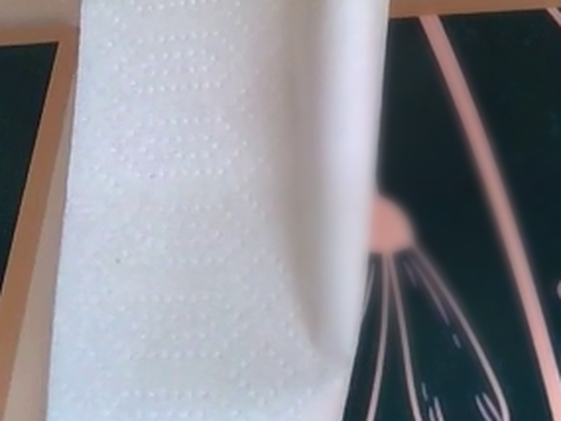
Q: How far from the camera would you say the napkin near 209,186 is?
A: 4.9 inches
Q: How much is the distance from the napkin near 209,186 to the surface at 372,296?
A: 8.5 inches
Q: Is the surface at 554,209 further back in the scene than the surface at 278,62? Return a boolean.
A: True
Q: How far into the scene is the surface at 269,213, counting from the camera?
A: 4.8 inches
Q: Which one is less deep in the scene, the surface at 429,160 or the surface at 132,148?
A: The surface at 132,148
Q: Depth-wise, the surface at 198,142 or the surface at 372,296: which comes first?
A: The surface at 198,142
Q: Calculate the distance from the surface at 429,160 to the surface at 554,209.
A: 2.4 inches
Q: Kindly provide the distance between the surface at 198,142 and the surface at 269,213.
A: 0.6 inches
